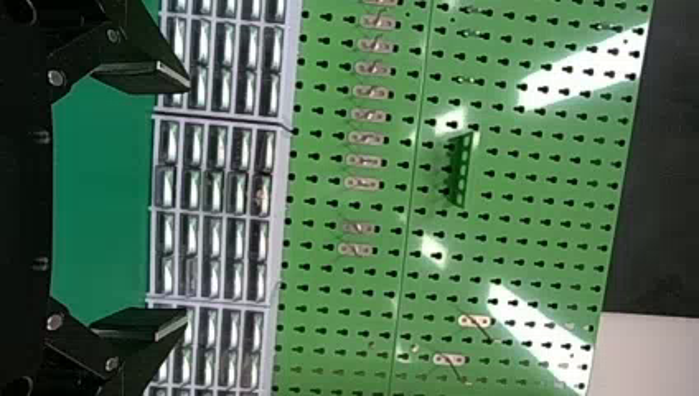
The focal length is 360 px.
Compute the depth of the surface at x=609, y=68 in camera coordinates. I need it in centimeters.
Answer: Somewhere near 79.5 centimetres.
What's the distance from my viewpoint to the surface at x=81, y=99 (centimeters)?
Answer: 47.0 centimetres, roughly.
how much further is the surface at x=366, y=284 than the surface at x=197, y=182 from the cam
I need it in centimeters.
Answer: 19.6 centimetres.
